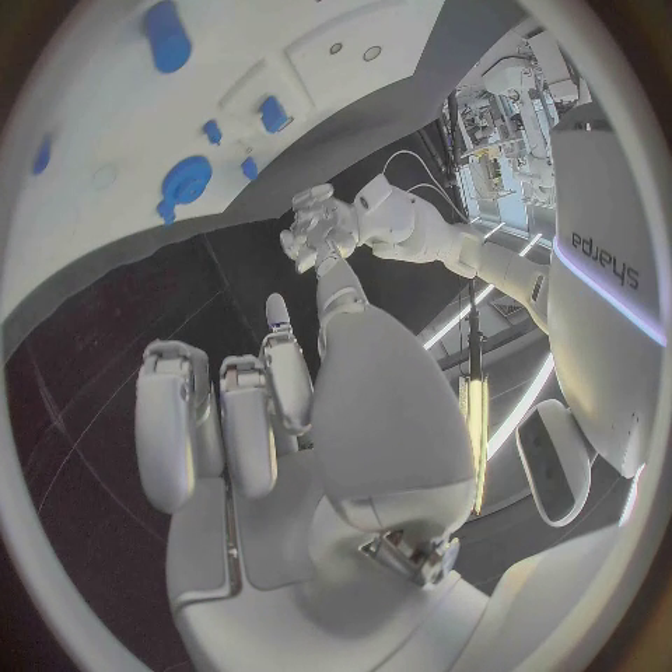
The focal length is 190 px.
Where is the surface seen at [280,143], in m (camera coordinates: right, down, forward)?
(-0.075, -0.238, 0.228)

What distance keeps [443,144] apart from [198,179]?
0.831m

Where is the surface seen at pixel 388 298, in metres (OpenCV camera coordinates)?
(0.401, -0.202, 1.234)

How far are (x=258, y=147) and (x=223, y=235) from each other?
718 millimetres

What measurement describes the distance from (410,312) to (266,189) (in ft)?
4.015

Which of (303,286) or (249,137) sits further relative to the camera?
(303,286)

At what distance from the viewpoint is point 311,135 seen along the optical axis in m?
0.253

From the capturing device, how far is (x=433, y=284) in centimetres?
128.9

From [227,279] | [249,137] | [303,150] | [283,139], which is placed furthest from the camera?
[227,279]

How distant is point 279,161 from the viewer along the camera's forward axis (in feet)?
0.936

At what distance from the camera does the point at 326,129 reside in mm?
256

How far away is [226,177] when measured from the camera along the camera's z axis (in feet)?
0.719

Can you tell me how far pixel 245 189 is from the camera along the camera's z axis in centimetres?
30.6

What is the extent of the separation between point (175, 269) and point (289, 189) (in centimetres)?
53.5

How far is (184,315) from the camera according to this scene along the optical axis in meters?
0.648

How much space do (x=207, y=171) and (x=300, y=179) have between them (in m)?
0.362

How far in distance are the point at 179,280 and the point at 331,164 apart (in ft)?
2.216

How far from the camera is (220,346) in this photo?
785 millimetres

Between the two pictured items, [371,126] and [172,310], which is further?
[172,310]

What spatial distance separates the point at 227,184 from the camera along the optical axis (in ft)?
0.790

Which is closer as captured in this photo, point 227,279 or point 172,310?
point 172,310

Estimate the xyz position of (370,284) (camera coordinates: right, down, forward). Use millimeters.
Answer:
(258, -258, 1156)

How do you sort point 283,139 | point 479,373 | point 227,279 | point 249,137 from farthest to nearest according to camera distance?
point 227,279 → point 479,373 → point 283,139 → point 249,137
